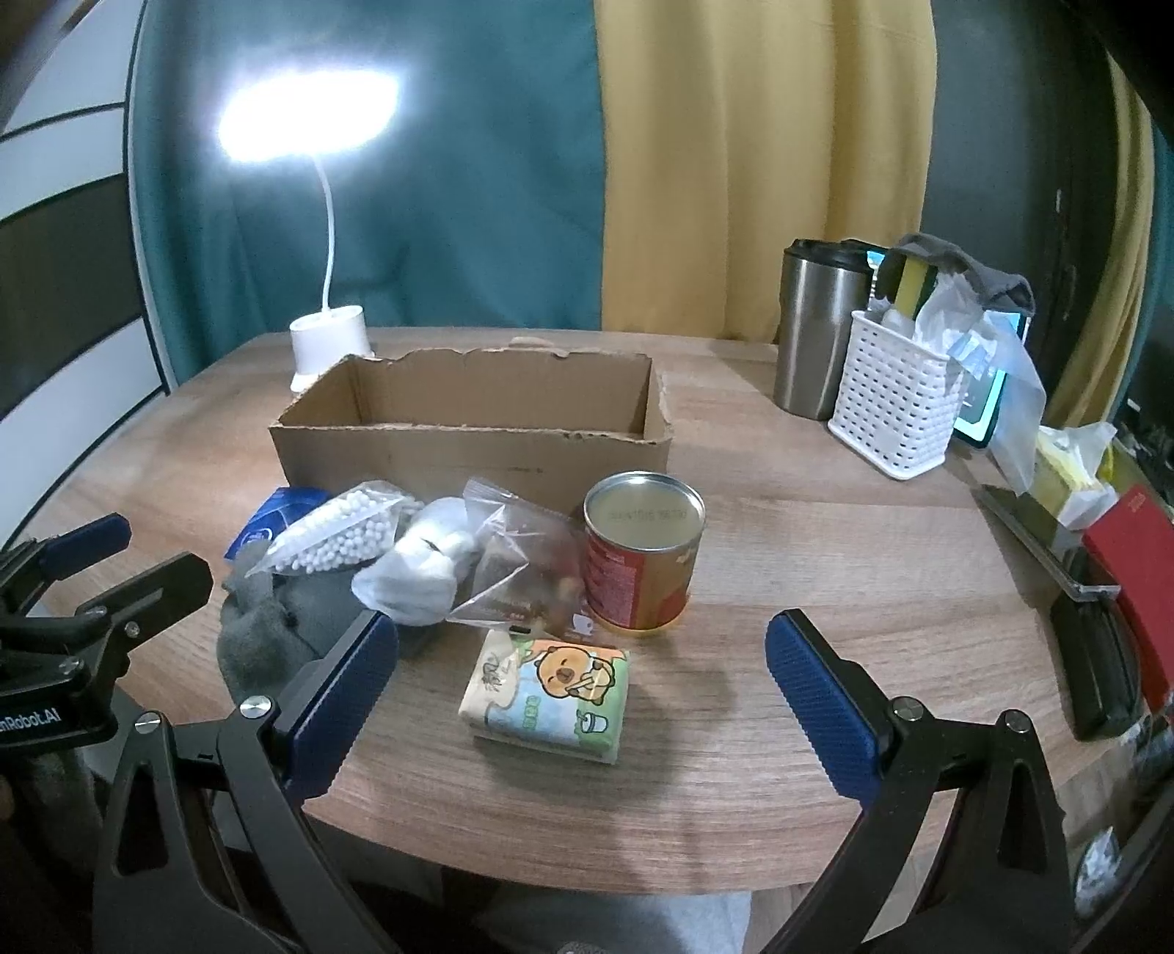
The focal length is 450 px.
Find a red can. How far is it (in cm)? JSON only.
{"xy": [644, 562], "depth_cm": 18.6}
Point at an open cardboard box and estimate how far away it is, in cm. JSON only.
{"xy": [470, 441], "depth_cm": 23.9}
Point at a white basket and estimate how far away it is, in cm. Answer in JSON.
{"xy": [899, 390], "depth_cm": 28.6}
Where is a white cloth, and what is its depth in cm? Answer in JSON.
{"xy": [426, 566], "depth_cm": 20.9}
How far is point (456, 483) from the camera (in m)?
0.26
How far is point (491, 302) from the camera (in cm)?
58.1
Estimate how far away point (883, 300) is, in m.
0.32
